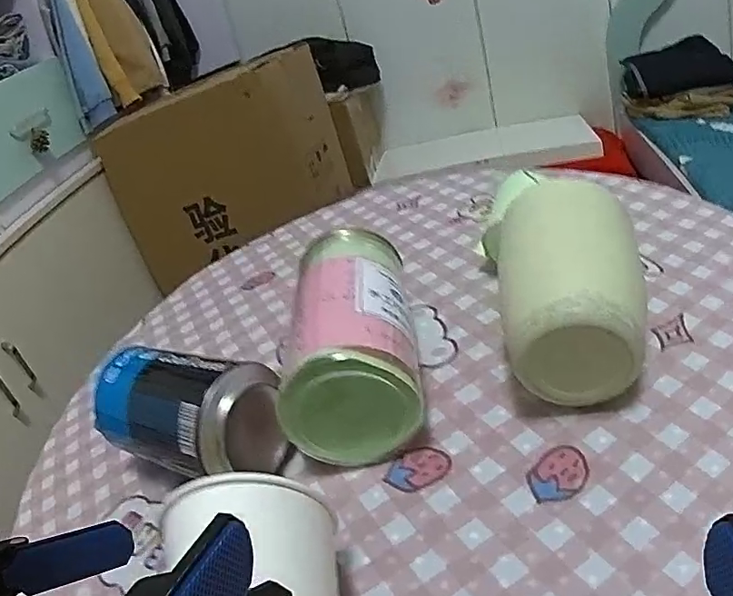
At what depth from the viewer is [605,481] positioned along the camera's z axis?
21.3 centimetres

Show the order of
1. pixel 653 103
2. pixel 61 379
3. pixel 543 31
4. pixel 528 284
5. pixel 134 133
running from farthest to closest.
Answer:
pixel 543 31 > pixel 653 103 > pixel 134 133 > pixel 61 379 > pixel 528 284

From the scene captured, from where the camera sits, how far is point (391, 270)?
31.7 centimetres

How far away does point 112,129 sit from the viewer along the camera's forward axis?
108.6cm

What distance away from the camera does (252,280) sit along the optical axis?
492 millimetres

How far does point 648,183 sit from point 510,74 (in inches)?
52.06

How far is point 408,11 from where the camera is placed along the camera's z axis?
5.030ft

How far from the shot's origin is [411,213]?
0.502 metres

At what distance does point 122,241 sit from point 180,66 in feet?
2.033

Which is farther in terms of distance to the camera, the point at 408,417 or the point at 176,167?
the point at 176,167

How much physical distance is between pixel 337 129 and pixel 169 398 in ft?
4.182

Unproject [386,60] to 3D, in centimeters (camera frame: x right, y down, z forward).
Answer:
(3.6, -73.2, 162.6)

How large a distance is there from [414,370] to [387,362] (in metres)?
0.017

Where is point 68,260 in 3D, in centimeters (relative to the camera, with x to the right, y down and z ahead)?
(-61.9, -9.2, 104.1)

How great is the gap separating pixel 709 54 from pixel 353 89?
98.7cm

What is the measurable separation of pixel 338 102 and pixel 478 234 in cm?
108.3

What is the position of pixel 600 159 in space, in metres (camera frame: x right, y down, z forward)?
(0.601, -0.380, 1.361)

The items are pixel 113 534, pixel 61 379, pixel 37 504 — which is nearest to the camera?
pixel 113 534

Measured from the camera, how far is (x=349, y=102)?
56.64 inches

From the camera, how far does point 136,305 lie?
1234 mm

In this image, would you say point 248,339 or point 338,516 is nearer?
point 338,516

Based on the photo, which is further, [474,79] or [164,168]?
[474,79]

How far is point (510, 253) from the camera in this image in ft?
0.895
